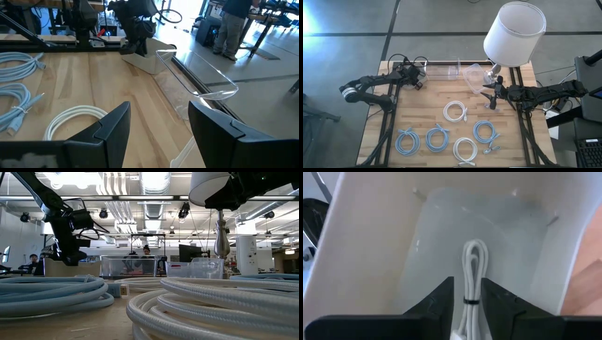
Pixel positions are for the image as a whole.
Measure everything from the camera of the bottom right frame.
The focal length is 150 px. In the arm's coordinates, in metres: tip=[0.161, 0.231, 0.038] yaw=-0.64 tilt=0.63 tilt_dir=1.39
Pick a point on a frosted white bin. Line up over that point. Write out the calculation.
Frosted white bin: pixel (373, 242)
Spot straight below the gripper: (474, 284)
Gap right in the image ≈ -0.085 m
Gap up in the image ≈ 0.037 m
Image right, in the arm's axes = (cos(yaw), sin(yaw)) = (cos(-0.64), sin(-0.64)) = (0.802, -0.597)
Image up, in the arm's axes = (-sin(yaw), cos(yaw)) = (0.597, 0.802)
Move = gap right · image right + gap up · image up = -0.085 · (0.802, -0.597) + 0.037 · (0.597, 0.802) = (-0.046, 0.080) m
New position = tip + move = (0.161, 0.231) + (-0.046, 0.080) = (0.115, 0.311) m
Distance to move = √((-0.046)² + 0.080²) = 0.092 m
Lined up to begin with (within 0.02 m)? 0.092 ≥ 0.02, so no
